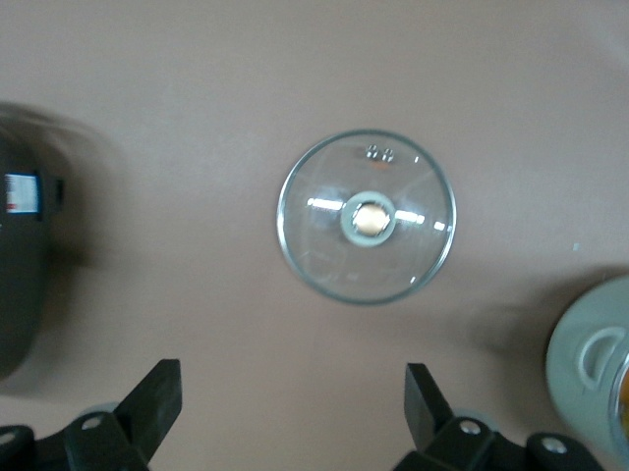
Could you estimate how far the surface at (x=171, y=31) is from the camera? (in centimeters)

50.2 cm

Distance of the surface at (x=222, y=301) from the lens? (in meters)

0.535 m

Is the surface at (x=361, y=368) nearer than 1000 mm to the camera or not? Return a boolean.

true

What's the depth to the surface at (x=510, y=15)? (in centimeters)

49.6 cm

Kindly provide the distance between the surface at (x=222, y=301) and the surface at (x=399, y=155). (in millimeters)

317 mm

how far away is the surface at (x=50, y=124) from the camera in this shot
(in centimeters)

51.5 cm

